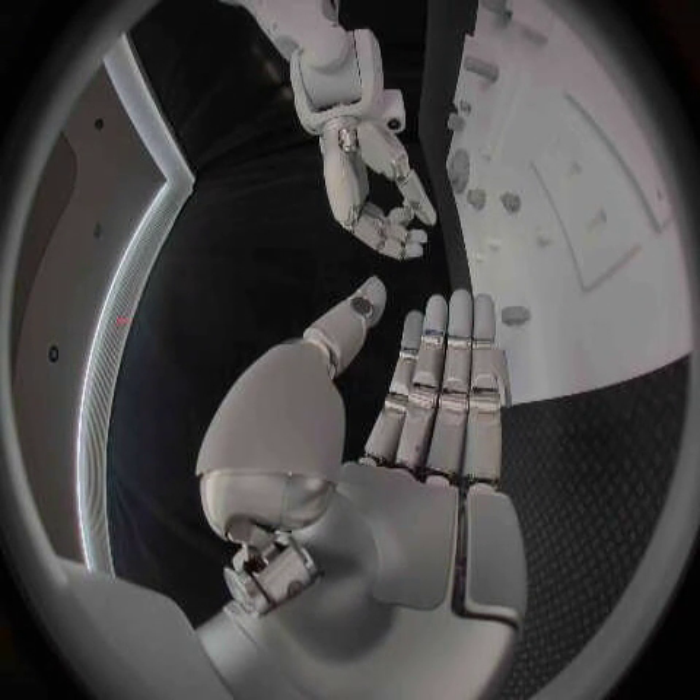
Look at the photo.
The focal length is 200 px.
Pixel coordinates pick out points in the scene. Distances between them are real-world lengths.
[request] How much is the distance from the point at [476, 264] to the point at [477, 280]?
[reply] 1.6 cm
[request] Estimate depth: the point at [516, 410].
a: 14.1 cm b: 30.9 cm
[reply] a
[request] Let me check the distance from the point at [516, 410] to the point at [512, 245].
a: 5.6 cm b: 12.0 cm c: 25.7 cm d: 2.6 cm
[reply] b
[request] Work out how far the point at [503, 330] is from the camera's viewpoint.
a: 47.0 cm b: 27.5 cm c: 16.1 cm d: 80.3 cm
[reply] c
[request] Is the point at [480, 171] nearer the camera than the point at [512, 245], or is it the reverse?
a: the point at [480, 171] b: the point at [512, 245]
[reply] b
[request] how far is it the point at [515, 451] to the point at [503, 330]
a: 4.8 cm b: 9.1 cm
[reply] b
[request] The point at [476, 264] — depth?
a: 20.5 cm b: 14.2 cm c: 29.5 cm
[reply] a
